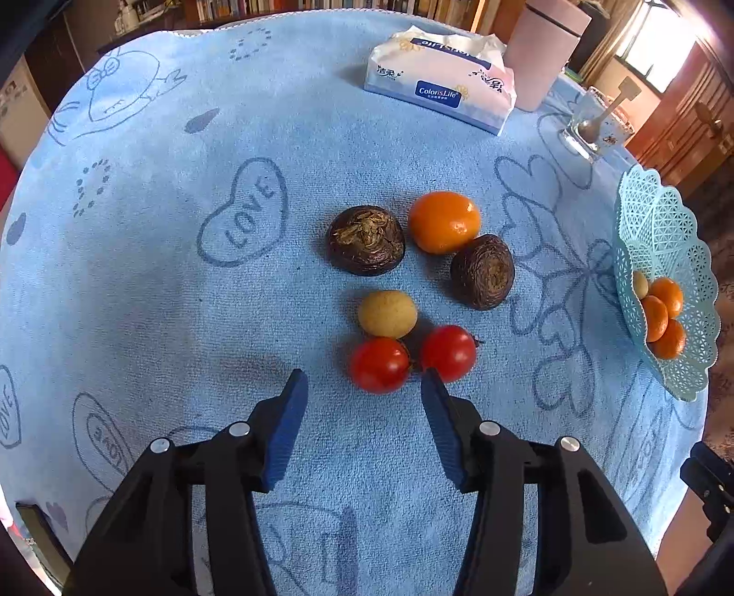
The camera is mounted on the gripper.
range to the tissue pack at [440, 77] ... 0.17 m.
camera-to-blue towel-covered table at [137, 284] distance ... 0.14 m.
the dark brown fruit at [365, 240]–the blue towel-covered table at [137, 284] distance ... 0.15 m.
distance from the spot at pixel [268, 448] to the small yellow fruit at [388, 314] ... 0.08 m.
